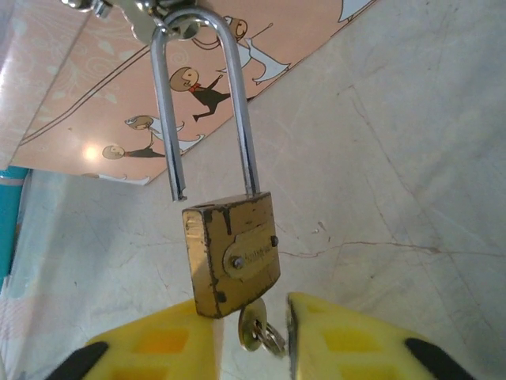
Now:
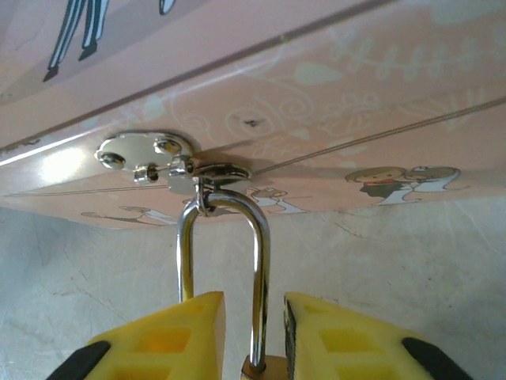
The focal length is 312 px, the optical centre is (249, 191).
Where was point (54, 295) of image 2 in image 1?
[121, 267]
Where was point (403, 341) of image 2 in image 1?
on the gripper
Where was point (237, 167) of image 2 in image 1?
out of view
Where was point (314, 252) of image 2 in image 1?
[317, 68]
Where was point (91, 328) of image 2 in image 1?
[157, 269]
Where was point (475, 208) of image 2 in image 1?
out of view
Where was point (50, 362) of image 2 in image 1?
hidden
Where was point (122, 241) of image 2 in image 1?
[160, 185]
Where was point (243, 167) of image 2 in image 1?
out of view
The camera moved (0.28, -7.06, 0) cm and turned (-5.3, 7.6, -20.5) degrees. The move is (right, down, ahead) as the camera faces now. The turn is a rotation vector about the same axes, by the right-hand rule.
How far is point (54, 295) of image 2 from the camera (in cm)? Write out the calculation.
Same point in image 1: (121, 267)
Lens distortion: small
Without the rotation = (121, 267) rotated by (5.3, -7.6, 20.5) degrees = (57, 182)
Shift in y = 182 - 295 = -113 px
Pixels from centre = 182 - 191 = -9 px
Depth = (focal length · move down - pixels from centre · move ahead) / shift = (312 · (-7.06) - (-9) · 0) / (-113) = (-2202.72 - 0) / (-113) = -2202.72 / (-113) = 19.5 cm
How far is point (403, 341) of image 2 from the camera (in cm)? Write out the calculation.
Same point in image 1: it moves with the camera, so can't triangulate
Depth by eye ≈ 6.3 cm
